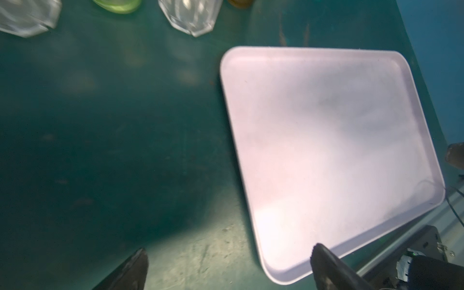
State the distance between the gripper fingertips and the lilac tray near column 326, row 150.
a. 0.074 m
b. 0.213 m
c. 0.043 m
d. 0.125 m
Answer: b
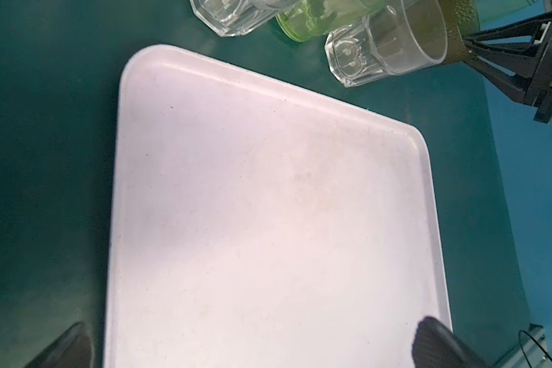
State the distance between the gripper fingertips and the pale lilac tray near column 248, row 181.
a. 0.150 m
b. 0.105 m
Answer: a
